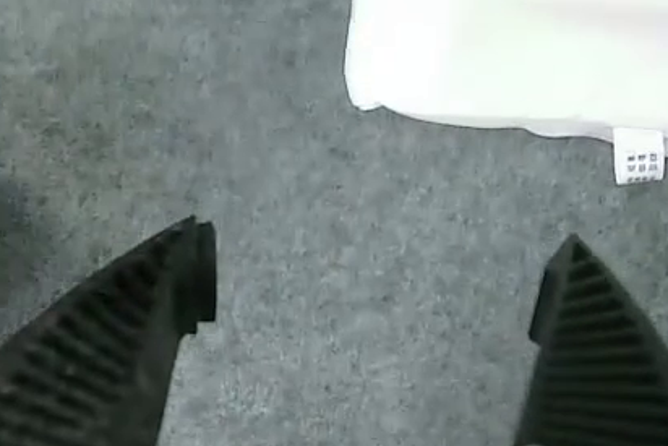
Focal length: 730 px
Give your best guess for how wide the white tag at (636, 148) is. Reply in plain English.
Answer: The breadth of the white tag at (636, 148) is about 0.6 inches.
